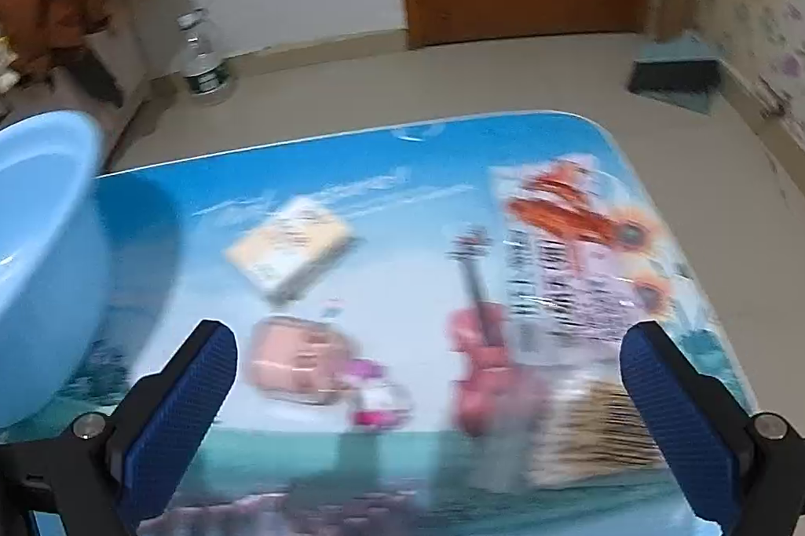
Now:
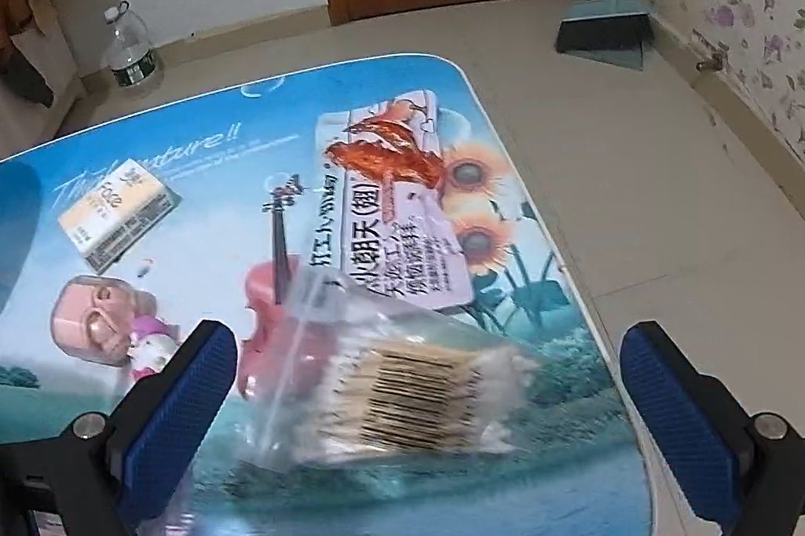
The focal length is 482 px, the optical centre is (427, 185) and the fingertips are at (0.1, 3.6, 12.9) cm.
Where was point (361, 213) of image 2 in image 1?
[552, 268]
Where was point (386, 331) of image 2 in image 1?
[599, 373]
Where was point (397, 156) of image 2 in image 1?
[576, 217]
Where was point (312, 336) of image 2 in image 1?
[533, 377]
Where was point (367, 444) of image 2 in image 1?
[595, 465]
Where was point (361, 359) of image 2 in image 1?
[584, 397]
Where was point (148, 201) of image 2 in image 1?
[336, 242]
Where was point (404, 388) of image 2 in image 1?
[624, 419]
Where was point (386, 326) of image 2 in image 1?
[598, 369]
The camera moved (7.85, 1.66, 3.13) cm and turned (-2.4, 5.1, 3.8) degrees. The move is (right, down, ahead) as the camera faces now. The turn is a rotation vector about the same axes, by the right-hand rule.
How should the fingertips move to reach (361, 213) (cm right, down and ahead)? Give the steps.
In image 1: (552, 268)
Lens distortion: small
Corrected for the turn = (552, 268) rotated by (2.4, -5.1, -3.8) degrees = (511, 239)
Disparity in x = 511 - 361 = 150 px
Pixels from centre = 511 - 427 = 84 px
Depth = (focal length * move right - pixels from centre * move ahead) / disparity = (482 * 7.85 - 84 * 3.13) / 150 = (3783.7 - 262.92) / 150 = 3520.78 / 150 = 23.5 cm
Right of the camera = (x - centre x) * depth / focal length = (361 - 427) * 23.5 / 482 = -3.2 cm
Down from the camera = (y - centre y) * depth / focal length = (213 - 185) * 23.5 / 482 = 1.4 cm
From the fingertips = (right, down, depth) - fingertips = (-3.2, 1.4, 23.5) - (0.1, 3.6, 12.9) = (-3.3, -2.2, 10.6) cm
Between the fingers? no
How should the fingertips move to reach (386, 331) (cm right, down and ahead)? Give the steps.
In image 1: (599, 373)
Lens distortion: too large to triangulate
Depth ≈ 17.0 cm
Right of the camera ≈ -1.5 cm
Down from the camera ≈ 5.4 cm
From the fingertips = (right, down, depth) - fingertips = (-1.5, 5.4, 17.0) - (0.1, 3.6, 12.9) = (-1.6, 1.8, 4.1) cm
Between the fingers? no
